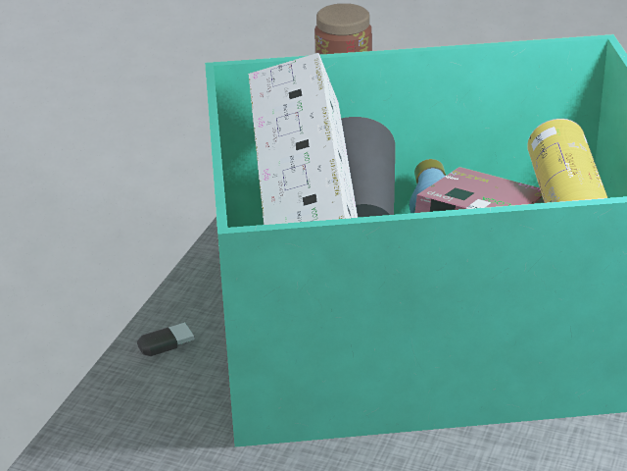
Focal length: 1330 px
Compared with the plug @ x=165, y=340, is the point at x=21, y=77 farther from the camera? True or false?
Answer:
true
Can you tell me which is farther away, the box @ x=300, y=144 or the point at x=226, y=159?
Answer:
point at x=226, y=159
how far away is the point at x=140, y=347 from the point at x=226, y=159
I need it in m. No need to be exact. Just the number.
Answer:
0.2
Find the depth of the point at x=421, y=335. I need it in m. No need to be exact. Just the number.
Answer:
1.1
Which one is farther, camera-wise: the point at x=601, y=292 or the point at x=159, y=229?
Answer:
point at x=159, y=229
